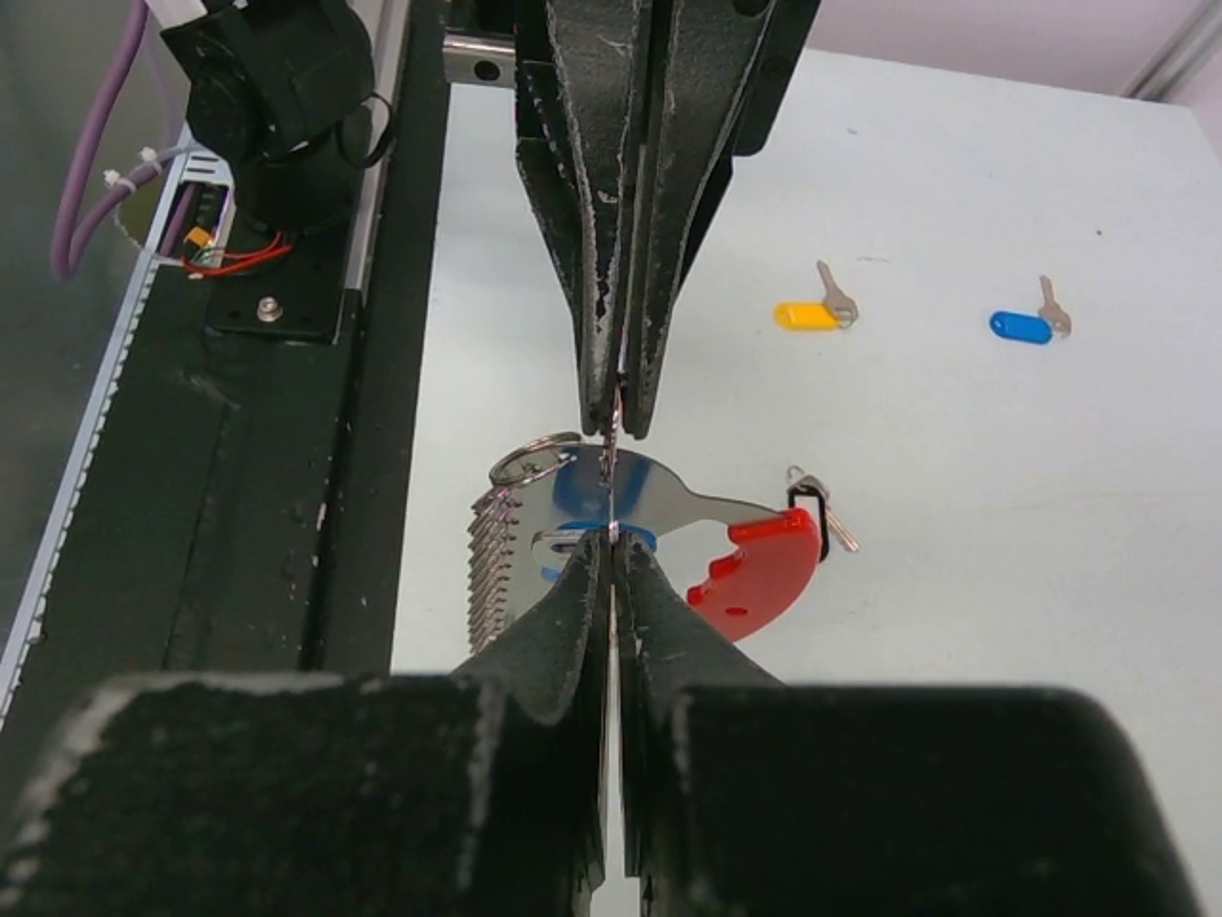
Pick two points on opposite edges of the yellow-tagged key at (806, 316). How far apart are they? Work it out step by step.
Actual size ~ 4.2 cm
Endpoints: (776, 316), (835, 316)
Apparent size = 835 - 776 = 59 px
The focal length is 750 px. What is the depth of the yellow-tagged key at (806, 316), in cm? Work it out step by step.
Depth = focal length * actual size / apparent size = 750 * 4.2 / 59 = 53.4 cm
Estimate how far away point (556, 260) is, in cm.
16.3
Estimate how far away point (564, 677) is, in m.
0.079
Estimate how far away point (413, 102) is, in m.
0.545
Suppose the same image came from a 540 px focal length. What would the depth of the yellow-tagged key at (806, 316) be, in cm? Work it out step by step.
Depth = focal length * actual size / apparent size = 540 * 4.2 / 59 = 38.4 cm
